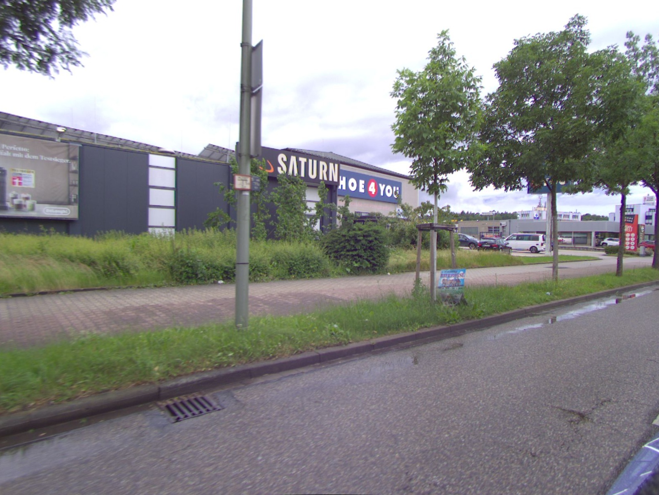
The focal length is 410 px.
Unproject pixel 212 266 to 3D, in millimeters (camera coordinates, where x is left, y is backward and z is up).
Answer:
(3285, -11511, -513)

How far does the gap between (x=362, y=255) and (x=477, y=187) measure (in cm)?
465

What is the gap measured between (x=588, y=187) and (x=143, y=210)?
2027 centimetres

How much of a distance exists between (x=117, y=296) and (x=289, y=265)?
5.63m

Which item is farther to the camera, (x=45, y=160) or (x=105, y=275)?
(x=45, y=160)

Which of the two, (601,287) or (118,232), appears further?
(118,232)

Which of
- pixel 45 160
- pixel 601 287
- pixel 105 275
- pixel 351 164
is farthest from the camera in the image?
pixel 351 164

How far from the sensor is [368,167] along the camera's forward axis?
189 ft

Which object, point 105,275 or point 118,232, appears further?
point 118,232

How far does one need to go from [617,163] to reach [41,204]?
76.4ft

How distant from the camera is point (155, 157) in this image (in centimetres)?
2090

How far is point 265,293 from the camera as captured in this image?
32.1 feet

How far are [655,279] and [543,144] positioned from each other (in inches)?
436

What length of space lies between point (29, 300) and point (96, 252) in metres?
2.53

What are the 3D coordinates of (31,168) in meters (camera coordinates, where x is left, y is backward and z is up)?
(12.42, -16.96, 3.14)

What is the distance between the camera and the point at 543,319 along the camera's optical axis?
27.6ft

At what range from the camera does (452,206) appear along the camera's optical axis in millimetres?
25464

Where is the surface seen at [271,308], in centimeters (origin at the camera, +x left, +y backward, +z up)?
(114, -800, -114)

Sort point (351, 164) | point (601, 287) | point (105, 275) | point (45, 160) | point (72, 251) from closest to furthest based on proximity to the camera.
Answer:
1. point (105, 275)
2. point (72, 251)
3. point (601, 287)
4. point (45, 160)
5. point (351, 164)

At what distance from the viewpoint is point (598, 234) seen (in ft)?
206

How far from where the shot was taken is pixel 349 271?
48.7 feet

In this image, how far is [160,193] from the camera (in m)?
21.1

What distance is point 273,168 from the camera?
24.7m
